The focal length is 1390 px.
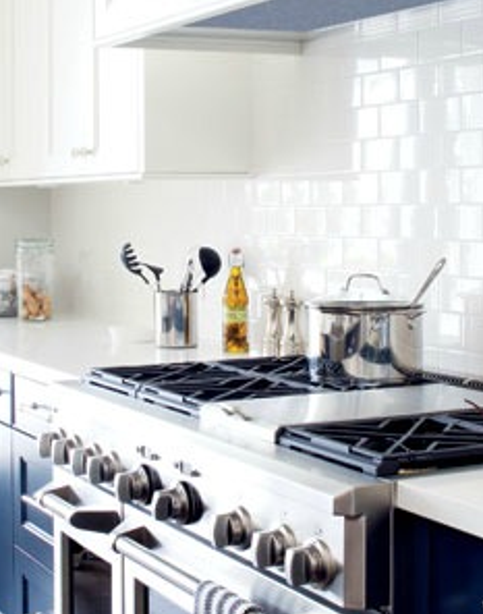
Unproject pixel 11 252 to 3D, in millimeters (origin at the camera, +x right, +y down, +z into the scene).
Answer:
(-841, -201, 5058)

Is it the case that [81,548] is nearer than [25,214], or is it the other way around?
[81,548]

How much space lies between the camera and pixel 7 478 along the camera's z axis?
3.63 metres

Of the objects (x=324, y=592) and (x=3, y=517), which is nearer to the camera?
(x=324, y=592)

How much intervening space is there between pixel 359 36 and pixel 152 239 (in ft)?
4.10

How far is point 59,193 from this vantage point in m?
5.05

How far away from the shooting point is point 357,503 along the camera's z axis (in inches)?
78.6

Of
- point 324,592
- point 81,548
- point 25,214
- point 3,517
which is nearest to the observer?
point 324,592

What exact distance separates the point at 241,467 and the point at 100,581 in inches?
29.7

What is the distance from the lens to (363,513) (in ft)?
6.58

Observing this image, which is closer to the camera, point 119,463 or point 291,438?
point 291,438

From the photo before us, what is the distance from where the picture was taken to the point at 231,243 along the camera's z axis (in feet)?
12.5

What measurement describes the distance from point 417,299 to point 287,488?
830 millimetres

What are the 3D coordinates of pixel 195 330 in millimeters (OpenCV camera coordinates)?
(-122, 63, 3706)

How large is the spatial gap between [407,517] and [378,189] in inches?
51.1

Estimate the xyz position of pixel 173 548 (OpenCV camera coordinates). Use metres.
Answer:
(-0.13, 0.44, 2.57)

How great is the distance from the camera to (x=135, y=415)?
8.84 feet

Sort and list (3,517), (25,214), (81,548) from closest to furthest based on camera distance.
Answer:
(81,548) → (3,517) → (25,214)

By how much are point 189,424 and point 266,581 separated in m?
0.41

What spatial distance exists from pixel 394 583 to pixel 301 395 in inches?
28.0

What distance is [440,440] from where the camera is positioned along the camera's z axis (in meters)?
2.17

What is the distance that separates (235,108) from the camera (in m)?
3.62

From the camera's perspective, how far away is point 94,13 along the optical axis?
368 centimetres
